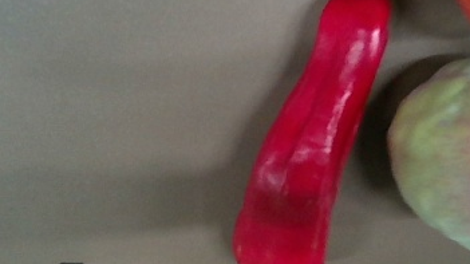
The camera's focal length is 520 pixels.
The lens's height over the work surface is 21.0 centimetres.
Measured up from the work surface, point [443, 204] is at 5.3 centimetres.
